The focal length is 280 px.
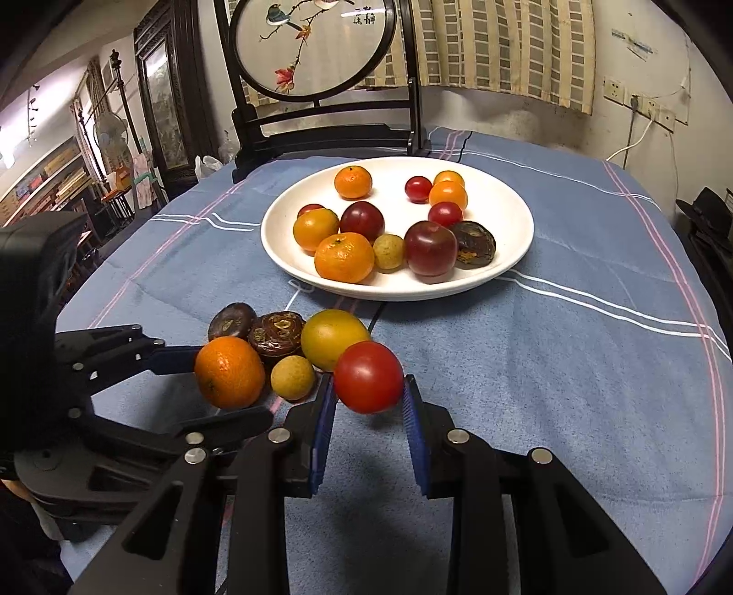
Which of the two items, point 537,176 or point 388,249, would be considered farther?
point 537,176

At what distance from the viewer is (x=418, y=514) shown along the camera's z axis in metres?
0.111

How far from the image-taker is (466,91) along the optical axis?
750 millimetres

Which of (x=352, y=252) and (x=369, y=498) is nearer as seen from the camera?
(x=369, y=498)

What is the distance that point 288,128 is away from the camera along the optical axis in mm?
1127

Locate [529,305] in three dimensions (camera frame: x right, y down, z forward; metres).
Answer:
(0.123, -0.005, 0.191)

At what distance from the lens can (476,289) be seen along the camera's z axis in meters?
0.206

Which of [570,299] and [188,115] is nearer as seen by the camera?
[570,299]

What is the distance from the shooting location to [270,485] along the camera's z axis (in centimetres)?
5.8

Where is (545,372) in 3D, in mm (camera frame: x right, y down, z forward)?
(114, 39, 152)

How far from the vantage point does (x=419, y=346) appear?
0.586 ft

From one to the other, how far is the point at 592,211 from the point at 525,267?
0.650ft

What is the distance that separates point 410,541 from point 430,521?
0.014 metres

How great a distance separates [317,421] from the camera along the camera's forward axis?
8.7 centimetres

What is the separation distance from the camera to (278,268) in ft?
0.820

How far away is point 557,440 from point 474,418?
0.175ft

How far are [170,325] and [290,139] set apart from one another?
1.346 feet

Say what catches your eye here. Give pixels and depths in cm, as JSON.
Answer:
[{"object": "dark wooden chair", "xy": [320, 133], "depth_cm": 42.2}, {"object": "red tomato", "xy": [369, 377], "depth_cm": 10.6}]
